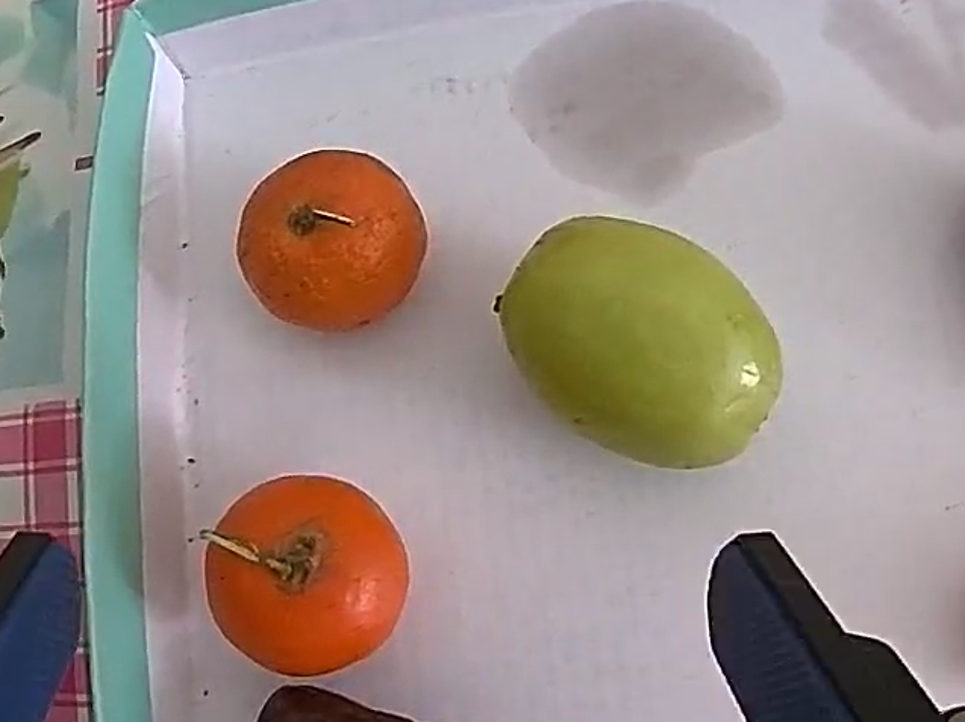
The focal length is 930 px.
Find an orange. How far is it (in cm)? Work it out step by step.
Pixel: (303, 557)
Edge pixels: (215, 619), (395, 529)
Size in the image = √((395 - 215)² + (619 - 529)²) = 201 px
Physical size ≈ 3.5 cm
Depth = focal length × physical size / size in the image = 930 × 3.5 / 201 = 16.2 cm
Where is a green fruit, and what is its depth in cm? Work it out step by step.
Pixel: (632, 332)
Edge pixels: (521, 260), (763, 421)
Size in the image = √((763 - 521)² + (421 - 260)²) = 291 px
Physical size ≈ 5.1 cm
Depth = focal length × physical size / size in the image = 930 × 5.1 / 291 = 16.3 cm
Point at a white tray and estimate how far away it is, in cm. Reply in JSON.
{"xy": [935, 24], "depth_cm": 19.3}
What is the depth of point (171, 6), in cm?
20.4
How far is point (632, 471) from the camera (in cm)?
17.4
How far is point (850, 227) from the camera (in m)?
0.182
